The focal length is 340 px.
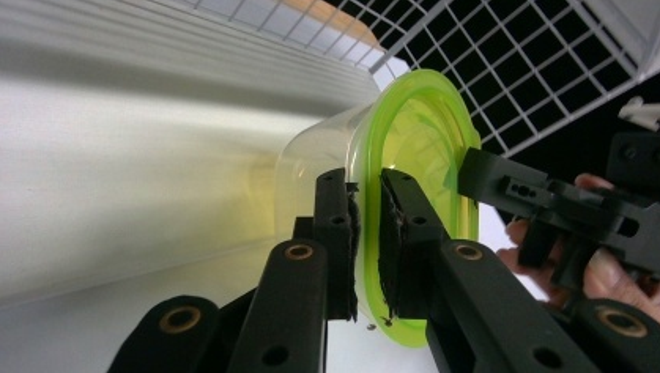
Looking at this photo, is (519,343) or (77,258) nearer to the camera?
(519,343)

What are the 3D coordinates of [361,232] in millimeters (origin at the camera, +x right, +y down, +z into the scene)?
(9, 14, 101)

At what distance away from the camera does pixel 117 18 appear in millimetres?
168

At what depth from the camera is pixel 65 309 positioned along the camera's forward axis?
0.112 metres

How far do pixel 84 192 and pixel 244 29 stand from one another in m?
0.168

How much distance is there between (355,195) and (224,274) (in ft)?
0.285

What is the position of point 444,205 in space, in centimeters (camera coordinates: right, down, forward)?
(5.4, 0.9, 16.0)

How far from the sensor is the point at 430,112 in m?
0.164

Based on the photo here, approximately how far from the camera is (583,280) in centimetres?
16.9

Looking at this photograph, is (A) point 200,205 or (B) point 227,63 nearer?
(A) point 200,205

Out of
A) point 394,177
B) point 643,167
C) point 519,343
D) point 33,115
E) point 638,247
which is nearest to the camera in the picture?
point 519,343

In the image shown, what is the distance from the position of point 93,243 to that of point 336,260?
0.089 metres

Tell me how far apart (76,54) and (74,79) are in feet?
0.046

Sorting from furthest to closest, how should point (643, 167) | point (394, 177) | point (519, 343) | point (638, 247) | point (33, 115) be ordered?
point (643, 167), point (638, 247), point (33, 115), point (394, 177), point (519, 343)

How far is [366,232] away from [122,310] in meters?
0.094

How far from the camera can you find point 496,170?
0.158 meters

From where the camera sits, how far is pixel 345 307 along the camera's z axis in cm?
8.2

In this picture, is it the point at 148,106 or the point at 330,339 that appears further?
the point at 330,339

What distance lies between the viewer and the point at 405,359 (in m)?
0.210

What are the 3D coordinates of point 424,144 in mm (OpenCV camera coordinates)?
(44, -20, 159)

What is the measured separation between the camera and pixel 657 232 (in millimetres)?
148

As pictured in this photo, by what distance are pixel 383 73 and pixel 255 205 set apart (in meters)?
0.280

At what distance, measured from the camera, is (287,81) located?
0.247m
